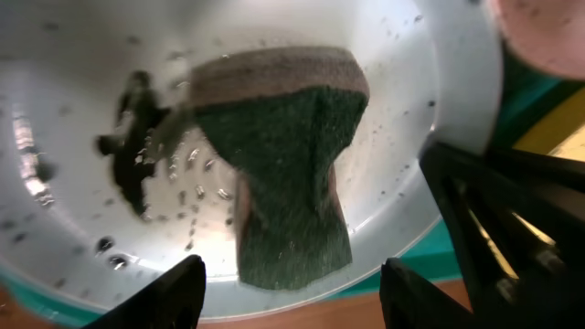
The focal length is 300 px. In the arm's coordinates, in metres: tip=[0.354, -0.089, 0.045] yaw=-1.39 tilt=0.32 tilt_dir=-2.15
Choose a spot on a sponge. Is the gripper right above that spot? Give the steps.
Sponge: pixel (279, 97)
Where the gripper would land: (281, 235)
Gap right in the picture: about 0.000 m
Gap up in the picture: about 0.053 m
Picture right, in the arm's axes = (cos(yaw), sin(yaw)) = (cos(-1.39), sin(-1.39)) = (0.180, -0.984)
Picture up, in the arm's axes = (-sin(yaw), cos(yaw)) = (0.984, 0.180)
Move = gap right * picture right + gap up * picture up = 0.000 * (0.180, -0.984) + 0.053 * (0.984, 0.180) = (0.052, 0.010) m
Target = tip + move = (0.354, -0.089) + (0.052, 0.010) = (0.406, -0.079) m
Distance to move = sqrt(0.052^2 + 0.010^2) = 0.053 m
Lined up (within 0.02 m)? 0.053 >= 0.02, so no
